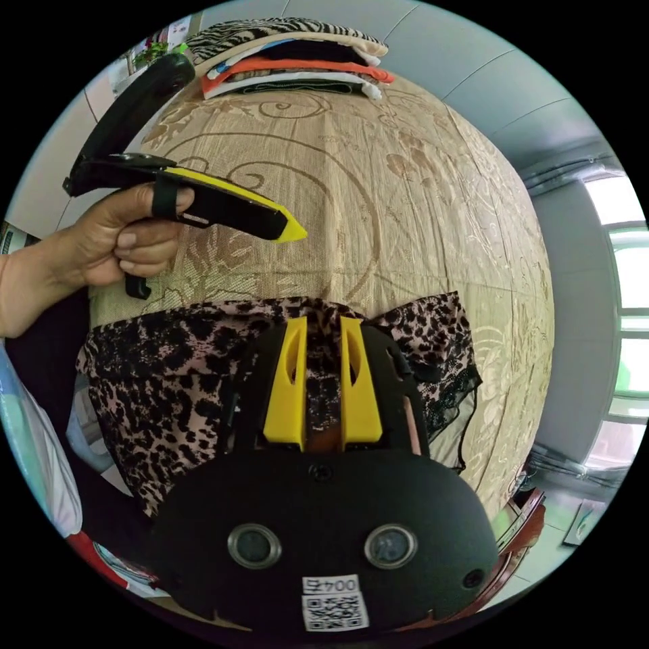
Measured in 3D, the distance from point (444, 349) to point (368, 288) is 17.5 cm.
Looking through the camera, point (368, 288) is about 26.5 cm away.
Point (442, 205) is at a depth of 31.2 cm.
From the camera's viewpoint, the closer of point (417, 327) and point (234, 314) is point (234, 314).
The z-distance from the camera to point (464, 331) is 31.2 cm.
Along the camera's viewing axis, point (426, 220) is 29.7 cm out.
Point (426, 220) lies at a distance from point (417, 327) of about 21.2 cm.
